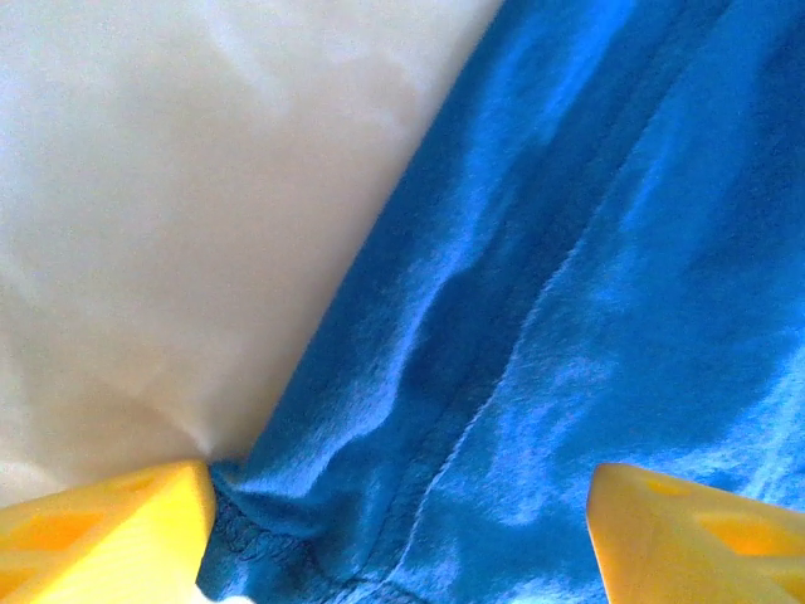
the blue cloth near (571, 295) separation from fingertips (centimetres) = 5.1
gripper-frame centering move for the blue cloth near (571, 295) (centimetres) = right by 3.5 / up by 3.0
